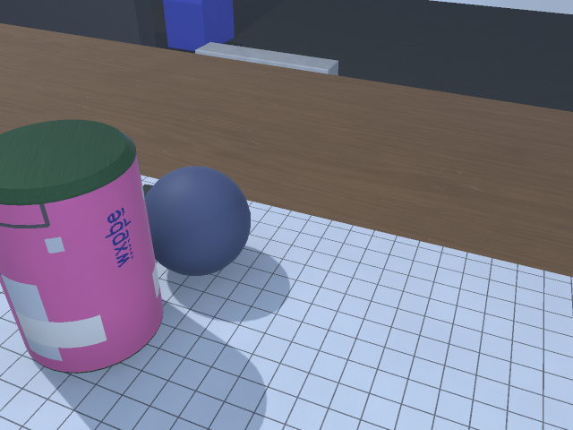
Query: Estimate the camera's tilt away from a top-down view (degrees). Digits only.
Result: 56
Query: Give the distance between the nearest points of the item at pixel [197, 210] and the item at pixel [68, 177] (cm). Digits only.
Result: 0.4
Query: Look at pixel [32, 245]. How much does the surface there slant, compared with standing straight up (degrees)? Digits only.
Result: 0
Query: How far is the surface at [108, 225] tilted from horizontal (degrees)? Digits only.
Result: 90
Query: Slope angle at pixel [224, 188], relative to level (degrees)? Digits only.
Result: 37
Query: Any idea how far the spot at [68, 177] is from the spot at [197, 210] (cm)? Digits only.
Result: 8.6
